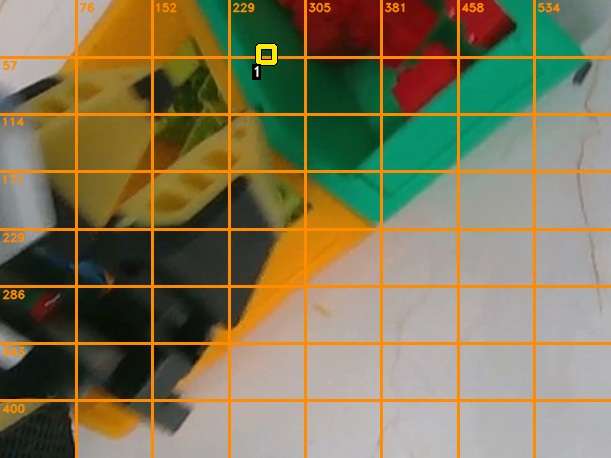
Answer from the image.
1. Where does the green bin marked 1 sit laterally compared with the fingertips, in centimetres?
Left 5.2cm.
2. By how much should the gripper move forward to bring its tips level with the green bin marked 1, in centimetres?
26.2cm.
